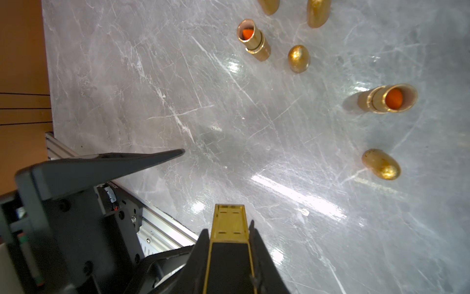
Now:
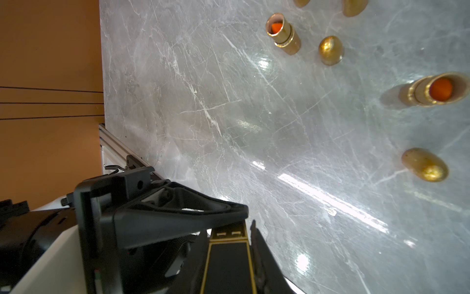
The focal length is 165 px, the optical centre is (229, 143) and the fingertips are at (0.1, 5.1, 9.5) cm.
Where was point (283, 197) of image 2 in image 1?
[259, 202]
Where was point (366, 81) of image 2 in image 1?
[330, 88]
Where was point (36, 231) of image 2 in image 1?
out of view
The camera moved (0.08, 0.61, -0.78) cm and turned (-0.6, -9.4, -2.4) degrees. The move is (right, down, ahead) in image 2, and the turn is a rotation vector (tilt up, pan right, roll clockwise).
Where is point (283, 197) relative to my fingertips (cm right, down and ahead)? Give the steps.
Same point in image 1: (259, 202)
Lens distortion: small
With the camera's turn undone = (259, 202) rotated by (0.6, 9.4, 2.4) degrees = (285, 204)
Shift in y = 204 - 197 = 7 px, too small to triangulate
Depth: about 22.1 cm
Right of the camera: about 7.2 cm
Down from the camera: about 6.8 cm
From the fingertips = (right, down, depth) - fingertips = (7.2, 6.8, 22.1) - (0.1, 5.1, 9.5) = (7.1, 1.7, 12.6) cm
Between the fingers? no
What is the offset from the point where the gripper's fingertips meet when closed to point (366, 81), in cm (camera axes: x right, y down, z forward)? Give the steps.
Same point in image 1: (330, 88)
Lens distortion: small
With the camera's turn undone = (330, 88) rotated by (0.6, 9.4, 2.4) degrees = (375, 84)
Shift in x = 375 - 366 = 9 px, too small to triangulate
Depth: about 15.4 cm
Right of the camera: about 12.8 cm
Down from the camera: about -5.4 cm
From the fingertips = (right, down, depth) - fingertips = (12.8, -5.4, 15.4) - (0.1, 5.1, 9.5) = (12.7, -10.5, 5.9) cm
Between the fingers? no
